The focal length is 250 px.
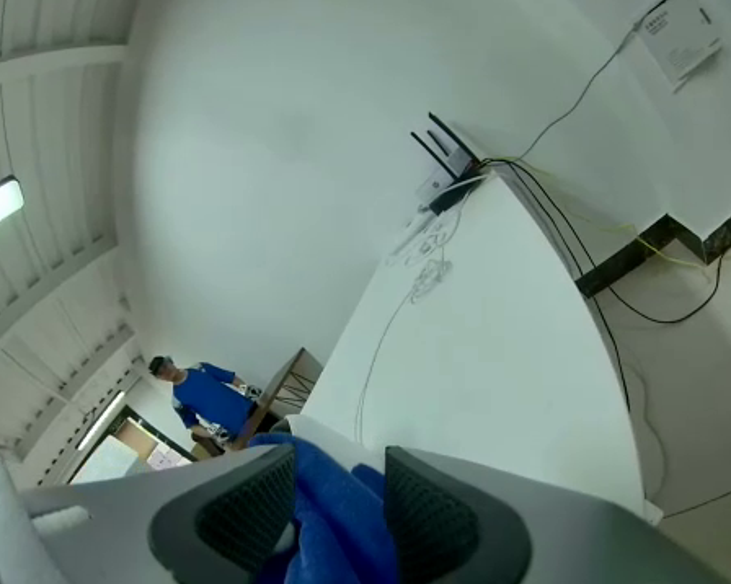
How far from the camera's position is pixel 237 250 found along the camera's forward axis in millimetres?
1312

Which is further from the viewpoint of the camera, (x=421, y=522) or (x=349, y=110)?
(x=349, y=110)

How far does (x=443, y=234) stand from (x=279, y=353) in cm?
152.9

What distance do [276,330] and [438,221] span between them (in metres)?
1.29

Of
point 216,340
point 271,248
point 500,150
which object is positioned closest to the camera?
point 500,150

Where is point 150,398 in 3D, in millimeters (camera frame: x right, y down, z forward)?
(-3591, 1688, 3001)

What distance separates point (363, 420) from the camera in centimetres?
30.4

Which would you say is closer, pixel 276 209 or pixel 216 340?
pixel 276 209

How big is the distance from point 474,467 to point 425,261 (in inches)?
20.41

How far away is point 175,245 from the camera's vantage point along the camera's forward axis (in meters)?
1.42

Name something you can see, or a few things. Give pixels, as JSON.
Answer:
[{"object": "blue cloth", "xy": [323, 547]}]

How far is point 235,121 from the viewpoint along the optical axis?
914 millimetres

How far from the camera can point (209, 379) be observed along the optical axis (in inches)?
62.54

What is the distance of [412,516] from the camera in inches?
2.79

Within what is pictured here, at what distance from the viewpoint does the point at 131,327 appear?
2.51 meters

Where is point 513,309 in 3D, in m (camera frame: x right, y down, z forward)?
(0.143, 0.013, 0.223)

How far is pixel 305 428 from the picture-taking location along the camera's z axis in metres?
0.20

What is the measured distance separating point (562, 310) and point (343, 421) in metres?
0.32
